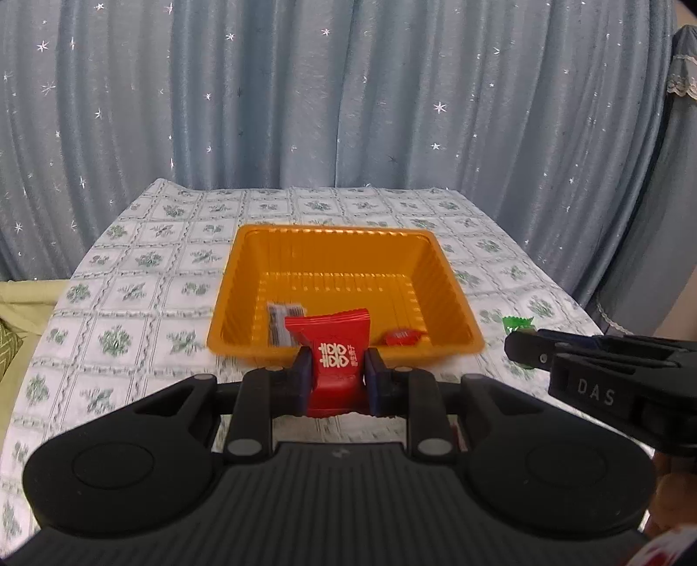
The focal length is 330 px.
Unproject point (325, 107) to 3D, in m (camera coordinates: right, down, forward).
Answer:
(-0.032, -0.366, 0.640)

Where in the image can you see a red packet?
(336, 362)

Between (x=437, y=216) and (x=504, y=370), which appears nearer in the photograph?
(x=504, y=370)

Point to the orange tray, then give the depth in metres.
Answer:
[453, 301], 0.362 metres

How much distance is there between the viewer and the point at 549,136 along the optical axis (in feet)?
2.442

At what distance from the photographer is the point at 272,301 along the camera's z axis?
0.415m

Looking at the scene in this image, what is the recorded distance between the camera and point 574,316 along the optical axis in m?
0.435

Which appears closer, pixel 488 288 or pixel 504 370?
pixel 504 370

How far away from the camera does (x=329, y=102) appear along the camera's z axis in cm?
63.5

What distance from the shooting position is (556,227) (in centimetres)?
109.3

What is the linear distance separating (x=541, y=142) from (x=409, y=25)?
1.683ft

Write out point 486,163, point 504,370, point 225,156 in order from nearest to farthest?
point 504,370 < point 225,156 < point 486,163

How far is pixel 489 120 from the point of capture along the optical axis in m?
0.785

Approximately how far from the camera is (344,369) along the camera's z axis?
140 mm

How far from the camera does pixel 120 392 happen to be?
0.277 m

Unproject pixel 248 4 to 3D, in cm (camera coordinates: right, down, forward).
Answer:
(-19.8, -58.9, 50.0)

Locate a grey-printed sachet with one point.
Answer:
(279,318)

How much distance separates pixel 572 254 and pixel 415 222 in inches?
38.12

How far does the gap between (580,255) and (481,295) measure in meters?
1.042

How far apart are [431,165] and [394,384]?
782 mm

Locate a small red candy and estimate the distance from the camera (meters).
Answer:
(403, 336), 0.319 meters
